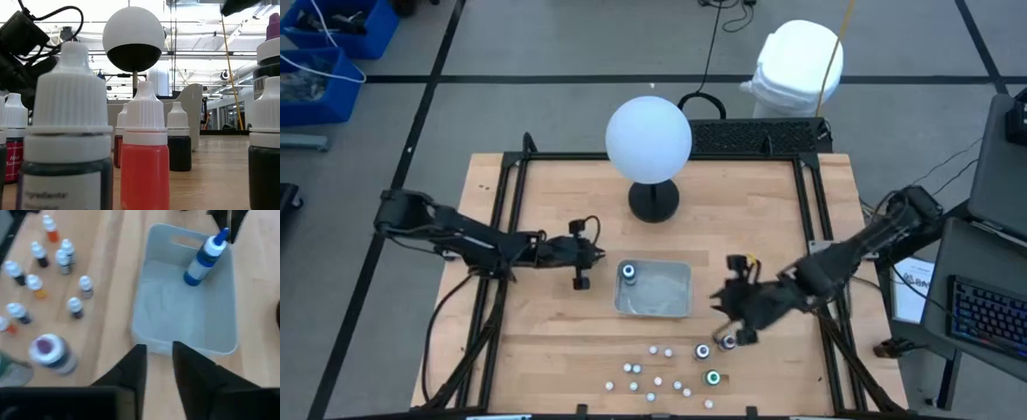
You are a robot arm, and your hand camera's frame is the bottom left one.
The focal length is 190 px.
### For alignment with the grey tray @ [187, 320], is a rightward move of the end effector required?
yes

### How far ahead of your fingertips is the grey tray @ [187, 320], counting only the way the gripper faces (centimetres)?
20.6 cm

